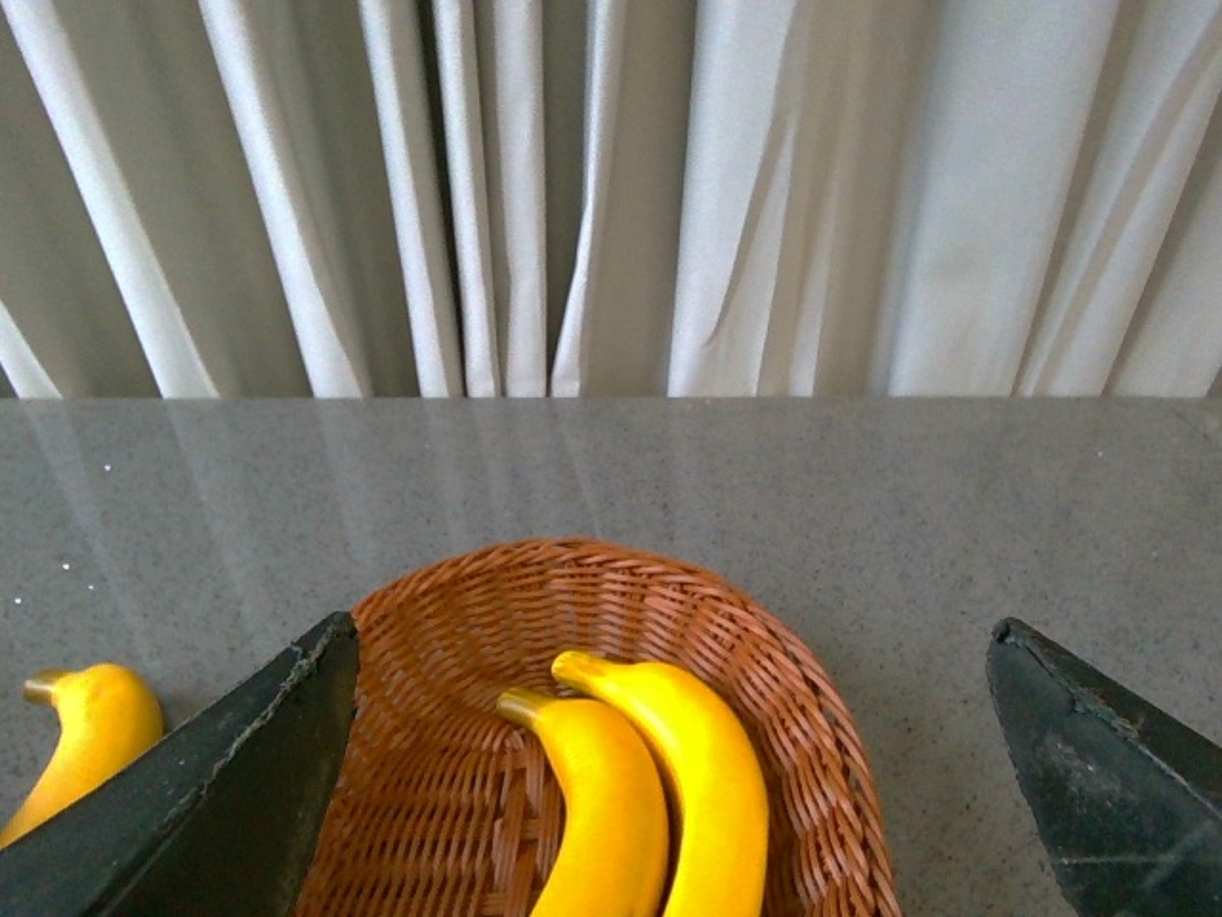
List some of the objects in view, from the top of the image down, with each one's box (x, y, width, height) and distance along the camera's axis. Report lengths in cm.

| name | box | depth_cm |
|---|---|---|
| white curtain | [0, 0, 1222, 397] | 59.4 |
| brown wicker basket | [298, 539, 601, 378] | 32.1 |
| yellow banana | [552, 651, 216, 266] | 27.9 |
| yellow banana | [0, 663, 164, 185] | 33.7 |
| yellow banana | [496, 688, 172, 229] | 24.7 |

